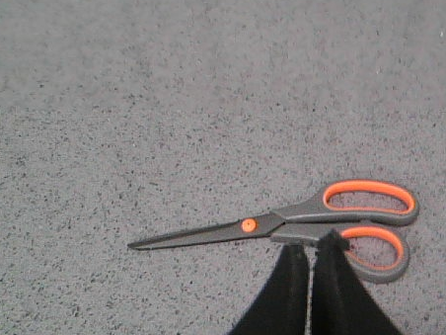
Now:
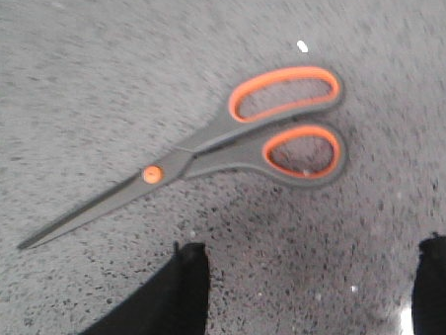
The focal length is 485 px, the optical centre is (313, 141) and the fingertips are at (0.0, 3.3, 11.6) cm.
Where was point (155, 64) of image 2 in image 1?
[276, 152]
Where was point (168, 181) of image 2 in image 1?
[257, 235]
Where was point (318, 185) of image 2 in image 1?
[377, 279]
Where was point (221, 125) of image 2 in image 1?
[312, 207]
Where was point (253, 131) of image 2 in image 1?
[335, 220]
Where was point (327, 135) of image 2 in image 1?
[395, 242]
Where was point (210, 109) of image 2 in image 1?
[306, 195]
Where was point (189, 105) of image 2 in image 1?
[292, 187]
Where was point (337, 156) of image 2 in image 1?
[400, 259]
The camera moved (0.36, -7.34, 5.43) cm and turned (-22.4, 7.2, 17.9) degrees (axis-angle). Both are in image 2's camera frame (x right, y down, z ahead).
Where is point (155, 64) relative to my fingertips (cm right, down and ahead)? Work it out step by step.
Match in image 1: (276, 152)
Lens distortion: small
Corrected for the turn = (276, 152) rotated by (22.4, -7.2, -17.9) degrees = (184, -22)
Parallax in y = -22 − 64 = -86 px
Pixels from centre = -22 − 141 = -163 px
Depth = (focal length × move down − pixels from centre × move ahead) / parallax = (485 × (-7.34) − (-163) × 5.43) / (-86) = (-3559.9 − (-885.09)) / (-86) = -2674.81 / (-86) = 31.1 cm
Right of the camera = (x − centre x) × depth / focal length = (155 − 313) × 31.1 / 485 = -10.1 cm
Down from the camera = (y − centre y) × depth / focal length = (64 − 141) × 31.1 / 485 = -4.9 cm
From the fingertips = (right, down, depth) − fingertips = (-10.1, -4.9, 31.1) − (0.0, 3.3, 11.6) = (-10.1, -8.2, 19.5) cm
Between the fingers? no
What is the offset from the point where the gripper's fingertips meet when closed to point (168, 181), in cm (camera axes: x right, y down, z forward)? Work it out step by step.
Match in image 1: (257, 235)
Lens distortion: small
Corrected for the turn = (257, 235) rotated by (22.4, -7.2, -17.9) degrees = (197, 69)
Parallax in y = 69 − 181 = -112 px
Pixels from centre = 69 − 141 = -72 px
Depth = (focal length × move down − pixels from centre × move ahead) / parallax = (485 × (-7.34) − (-72) × 5.43) / (-112) = (-3559.9 − (-390.96)) / (-112) = -3168.94 / (-112) = 28.3 cm
Right of the camera = (x − centre x) × depth / focal length = (168 − 313) × 28.3 / 485 = -8.5 cm
Down from the camera = (y − centre y) × depth / focal length = (181 − 141) × 28.3 / 485 = 2.3 cm
From the fingertips = (right, down, depth) − fingertips = (-8.5, 2.3, 28.3) − (0.0, 3.3, 11.6) = (-8.5, -1.0, 16.7) cm
Between the fingers? no
